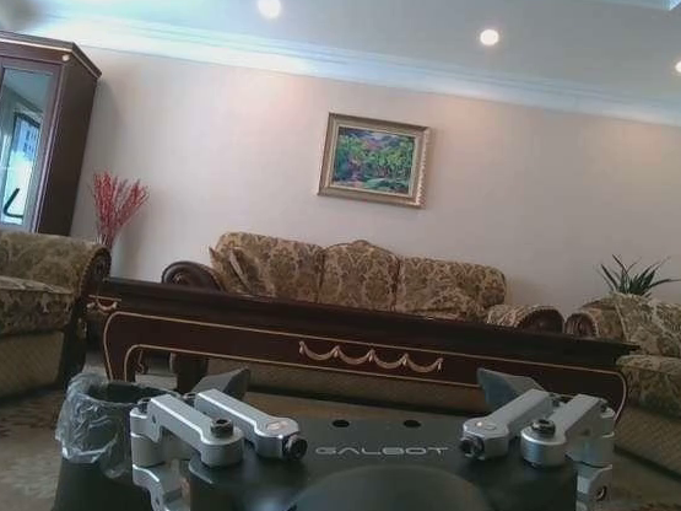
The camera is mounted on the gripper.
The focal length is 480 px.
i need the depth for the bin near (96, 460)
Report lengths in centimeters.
90
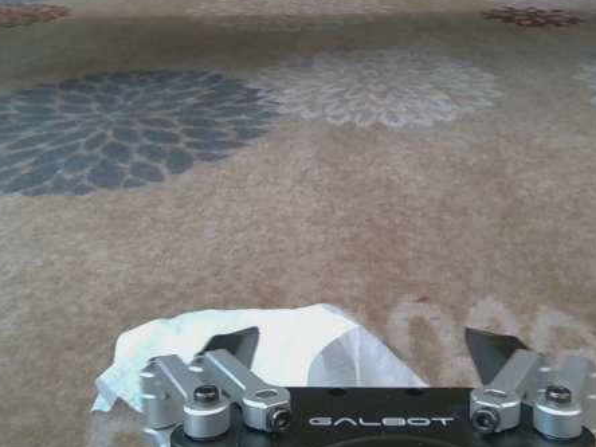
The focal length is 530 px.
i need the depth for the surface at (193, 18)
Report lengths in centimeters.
110
